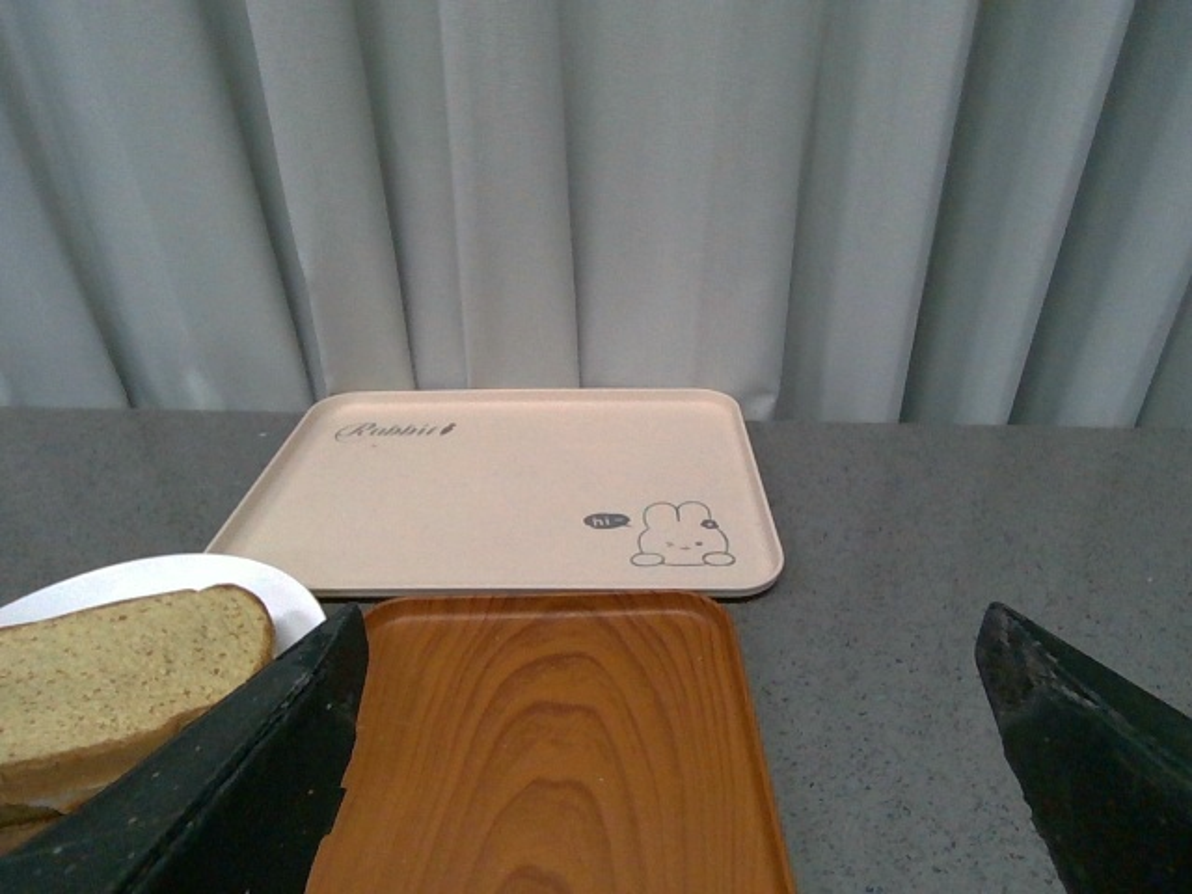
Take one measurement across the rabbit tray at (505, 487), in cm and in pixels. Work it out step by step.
True size ~ 38.0 cm
Opposite edges: (248, 493), (764, 493)
Size in the image = 764 - 248 = 516 px
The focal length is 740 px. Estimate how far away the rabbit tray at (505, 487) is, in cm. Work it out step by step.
Distance from the camera = focal length * true size / size in the image = 740 * 38.0 / 516 = 54.5 cm
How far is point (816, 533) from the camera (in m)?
0.517
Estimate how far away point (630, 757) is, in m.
0.360
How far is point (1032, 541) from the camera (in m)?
0.508
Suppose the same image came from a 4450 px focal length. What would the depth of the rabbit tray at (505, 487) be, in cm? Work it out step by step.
Distance from the camera = focal length * true size / size in the image = 4450 * 38.0 / 516 = 327.7 cm
